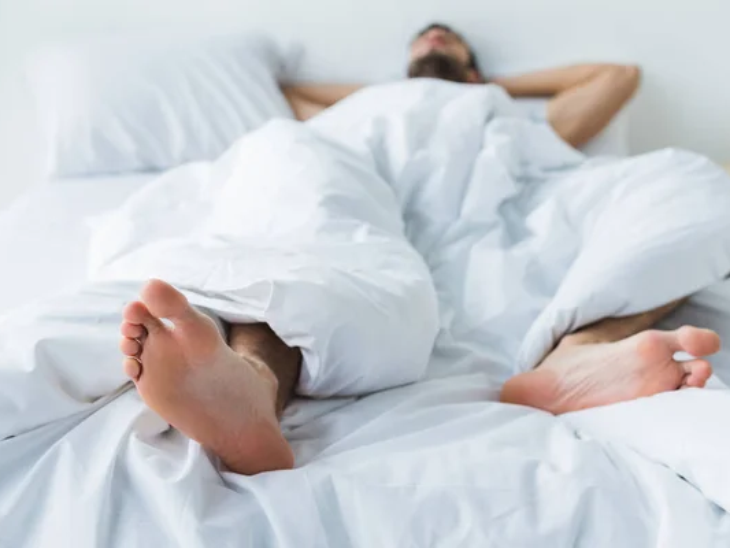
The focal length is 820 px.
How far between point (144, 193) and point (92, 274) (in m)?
0.29

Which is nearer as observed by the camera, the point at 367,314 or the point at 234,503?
the point at 234,503

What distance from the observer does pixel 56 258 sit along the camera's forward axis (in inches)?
52.4

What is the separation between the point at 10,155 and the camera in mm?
1987

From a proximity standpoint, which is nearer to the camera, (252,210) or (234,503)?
(234,503)

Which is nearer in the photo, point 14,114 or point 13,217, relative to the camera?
point 13,217

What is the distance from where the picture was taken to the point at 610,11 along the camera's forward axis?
1.91m

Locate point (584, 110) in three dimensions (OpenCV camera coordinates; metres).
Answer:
(0.47, -0.35, 1.77)

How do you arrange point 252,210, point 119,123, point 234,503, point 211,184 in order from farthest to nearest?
point 119,123
point 211,184
point 252,210
point 234,503

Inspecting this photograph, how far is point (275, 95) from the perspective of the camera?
1860 mm

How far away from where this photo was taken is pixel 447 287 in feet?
3.87

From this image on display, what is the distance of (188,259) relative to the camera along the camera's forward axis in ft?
2.95

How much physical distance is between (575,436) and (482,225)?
526mm

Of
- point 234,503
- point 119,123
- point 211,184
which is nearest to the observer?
point 234,503

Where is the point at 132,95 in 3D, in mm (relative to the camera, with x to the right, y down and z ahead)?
(-502, -385, 1766)

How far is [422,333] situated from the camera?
891 mm

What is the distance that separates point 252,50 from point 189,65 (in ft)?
0.51

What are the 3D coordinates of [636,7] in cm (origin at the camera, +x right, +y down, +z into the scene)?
(63, -62, 190)

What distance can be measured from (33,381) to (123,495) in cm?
13

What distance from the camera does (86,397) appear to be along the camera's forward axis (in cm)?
73

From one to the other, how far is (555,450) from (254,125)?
1.22m

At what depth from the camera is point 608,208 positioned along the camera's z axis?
120 centimetres

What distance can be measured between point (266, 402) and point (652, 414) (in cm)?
36
